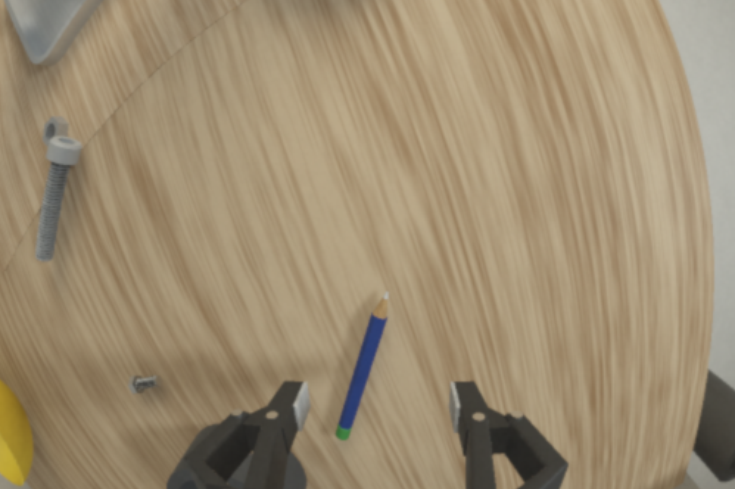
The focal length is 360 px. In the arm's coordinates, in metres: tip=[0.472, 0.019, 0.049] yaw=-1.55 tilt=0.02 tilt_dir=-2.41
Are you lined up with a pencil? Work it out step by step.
Pencil: at (363, 368)
Spot straight below the gripper: (381, 349)
Gap right in the image ≈ -0.010 m
Gap up in the image ≈ -0.009 m
Image right, in the arm's axes = (cos(yaw), sin(yaw)) = (cos(-1.55), sin(-1.55)) = (0.021, -1.000)
Image up, in the arm's axes = (-sin(yaw), cos(yaw)) = (1.000, 0.021)
Move = gap right · image right + gap up · image up = -0.010 · (0.021, -1.000) + (-0.009) · (1.000, 0.021) = (-0.009, 0.010) m
Target = tip + move = (0.472, 0.019) + (-0.009, 0.010) = (0.463, 0.029) m
Length of the move = √((-0.009)² + 0.010²) = 0.013 m
Lined up (within 0.02 m)? 0.013 < 0.02, so yes
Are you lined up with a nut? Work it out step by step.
Nut: at (50, 128)
Spot straight below the gripper: (381, 349)
Gap right in the image ≈ -0.227 m
Gap up in the image ≈ 0.156 m
Image right, in the arm's axes = (cos(yaw), sin(yaw)) = (cos(-1.55), sin(-1.55)) = (0.021, -1.000)
Image up, in the arm's axes = (-sin(yaw), cos(yaw)) = (1.000, 0.021)
Move = gap right · image right + gap up · image up = -0.227 · (0.021, -1.000) + 0.156 · (1.000, 0.021) = (0.151, 0.230) m
Target = tip + move = (0.472, 0.019) + (0.151, 0.230) = (0.623, 0.249) m
Length of the move = √(0.151² + 0.230²) = 0.275 m
Lined up (within 0.02 m)? 0.275 ≥ 0.02, so no
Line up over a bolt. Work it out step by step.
Bolt: at (142, 383)
Spot straight below the gripper: (381, 349)
Gap right in the image ≈ -0.169 m
Gap up in the image ≈ -0.028 m
Image right, in the arm's axes = (cos(yaw), sin(yaw)) = (cos(-1.55), sin(-1.55)) = (0.021, -1.000)
Image up, in the arm's axes = (-sin(yaw), cos(yaw)) = (1.000, 0.021)
Move = gap right · image right + gap up · image up = -0.169 · (0.021, -1.000) + (-0.028) · (1.000, 0.021) = (-0.032, 0.168) m
Target = tip + move = (0.472, 0.019) + (-0.032, 0.168) = (0.440, 0.187) m
Length of the move = √((-0.032)² + 0.168²) = 0.171 m
Already lined up (within 0.02 m)? 0.171 ≥ 0.02, so no
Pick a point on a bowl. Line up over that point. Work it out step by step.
Bowl: at (13, 417)
Spot straight below the gripper: (381, 349)
Gap right in the image ≈ -0.380 m
Gap up in the image ≈ -0.085 m
Image right, in the arm's axes = (cos(yaw), sin(yaw)) = (cos(-1.55), sin(-1.55)) = (0.021, -1.000)
Image up, in the arm's axes = (-sin(yaw), cos(yaw)) = (1.000, 0.021)
Move = gap right · image right + gap up · image up = -0.380 · (0.021, -1.000) + (-0.085) · (1.000, 0.021) = (-0.093, 0.378) m
Target = tip + move = (0.472, 0.019) + (-0.093, 0.378) = (0.379, 0.397) m
Length of the move = √((-0.093)² + 0.378²) = 0.389 m
Already lined up (within 0.02 m)? 0.389 ≥ 0.02, so no
